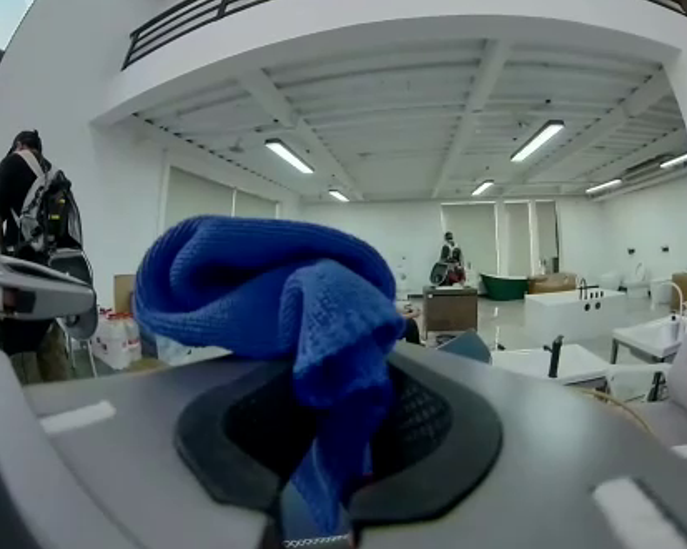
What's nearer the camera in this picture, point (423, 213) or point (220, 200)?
point (220, 200)
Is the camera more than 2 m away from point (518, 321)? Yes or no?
yes
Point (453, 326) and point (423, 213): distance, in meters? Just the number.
2.69
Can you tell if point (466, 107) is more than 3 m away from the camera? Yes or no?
no
